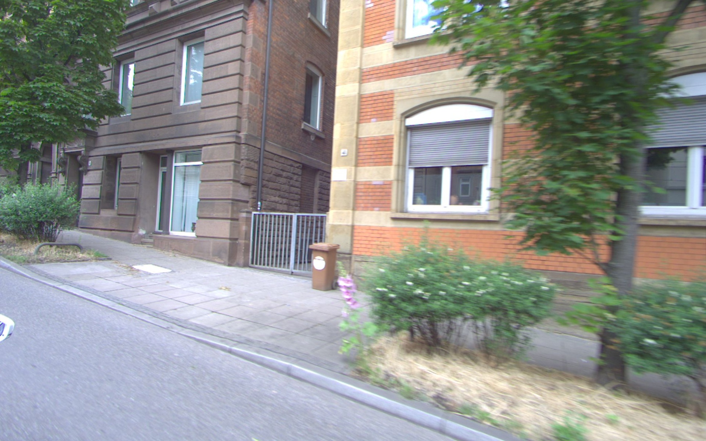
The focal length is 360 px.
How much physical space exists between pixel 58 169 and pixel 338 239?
12.0 m

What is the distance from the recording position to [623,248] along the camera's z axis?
131 inches

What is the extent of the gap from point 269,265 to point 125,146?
6.31m

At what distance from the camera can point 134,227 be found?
37.1ft

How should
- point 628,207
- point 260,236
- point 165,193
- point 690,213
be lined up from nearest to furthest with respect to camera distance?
point 628,207, point 690,213, point 260,236, point 165,193

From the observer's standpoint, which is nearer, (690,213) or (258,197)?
(690,213)

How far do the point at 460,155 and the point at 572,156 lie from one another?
387 cm

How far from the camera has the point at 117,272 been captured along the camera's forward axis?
7.35 meters

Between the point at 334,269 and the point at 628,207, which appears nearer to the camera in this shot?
the point at 628,207

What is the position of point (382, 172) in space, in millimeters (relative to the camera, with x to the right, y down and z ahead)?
(580, -1158, 7583)

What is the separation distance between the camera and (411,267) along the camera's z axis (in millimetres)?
3825

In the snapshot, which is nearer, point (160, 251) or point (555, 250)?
point (555, 250)

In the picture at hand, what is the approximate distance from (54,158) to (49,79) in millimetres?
7037

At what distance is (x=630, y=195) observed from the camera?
10.8 feet

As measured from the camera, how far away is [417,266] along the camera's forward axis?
401 centimetres

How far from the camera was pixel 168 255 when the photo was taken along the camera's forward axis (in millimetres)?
9915

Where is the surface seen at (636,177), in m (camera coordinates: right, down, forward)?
(2.55, -0.46, 3.28)

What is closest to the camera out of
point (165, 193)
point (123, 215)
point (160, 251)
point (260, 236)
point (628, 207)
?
point (628, 207)

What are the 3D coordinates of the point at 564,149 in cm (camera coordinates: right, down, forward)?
(197, -73, 340)

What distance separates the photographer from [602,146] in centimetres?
323

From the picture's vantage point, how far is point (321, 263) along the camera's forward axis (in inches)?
289

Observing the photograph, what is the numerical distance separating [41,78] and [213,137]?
3.70m

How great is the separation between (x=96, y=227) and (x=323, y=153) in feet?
26.3
